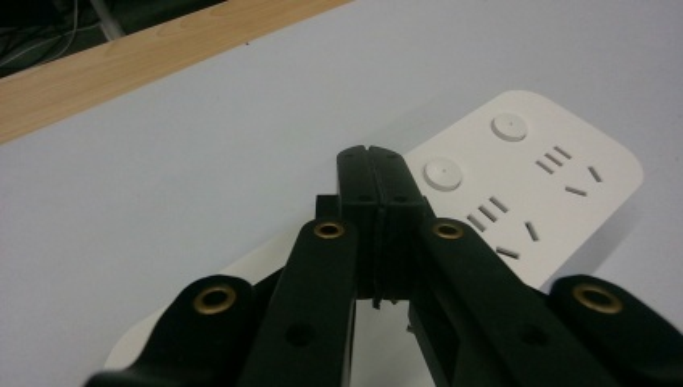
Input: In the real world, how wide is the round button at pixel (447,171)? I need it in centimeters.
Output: Around 1.5 centimeters across.
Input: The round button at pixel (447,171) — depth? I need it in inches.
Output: It's about 5.4 inches away.
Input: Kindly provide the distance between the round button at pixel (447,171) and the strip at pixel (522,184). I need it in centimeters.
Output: Approximately 3.0 centimeters.
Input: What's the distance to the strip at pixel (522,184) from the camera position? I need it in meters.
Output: Around 0.136 meters.
